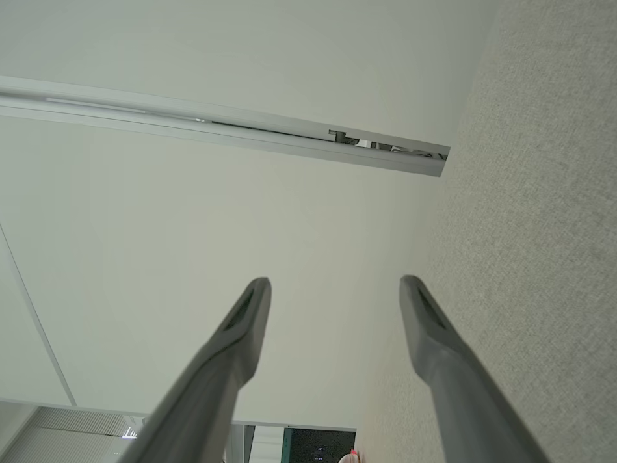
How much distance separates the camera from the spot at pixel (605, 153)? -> 147 millimeters
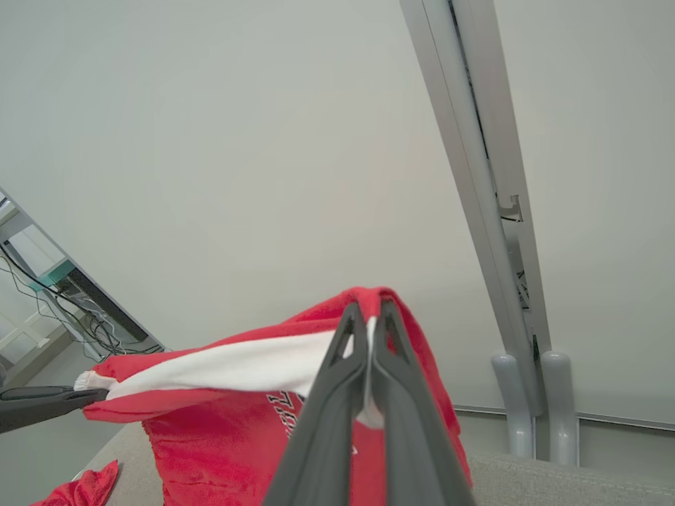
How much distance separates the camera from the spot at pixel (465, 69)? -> 305 millimeters
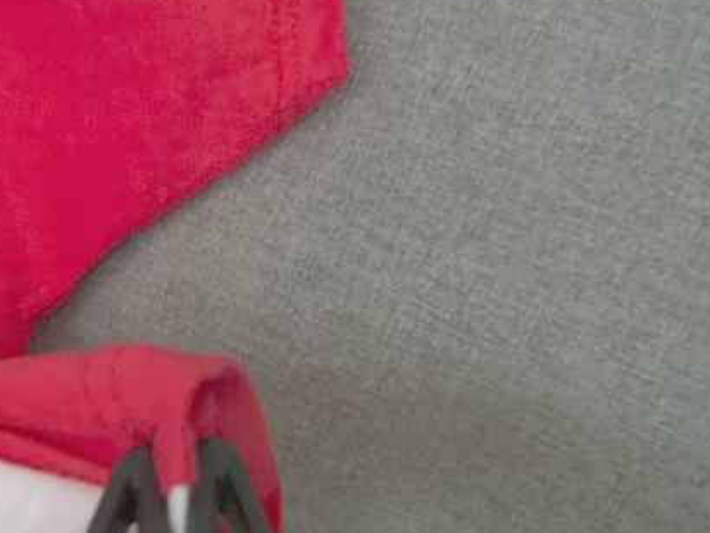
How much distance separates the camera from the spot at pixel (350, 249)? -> 226 millimeters
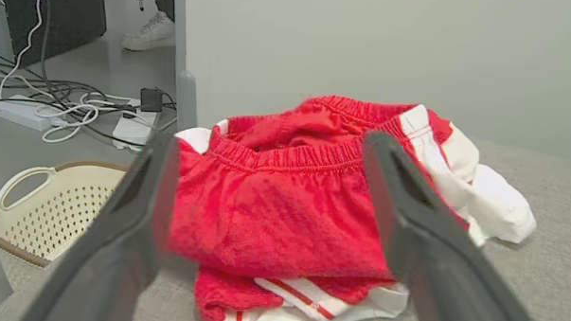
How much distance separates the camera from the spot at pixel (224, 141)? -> 331 millimeters
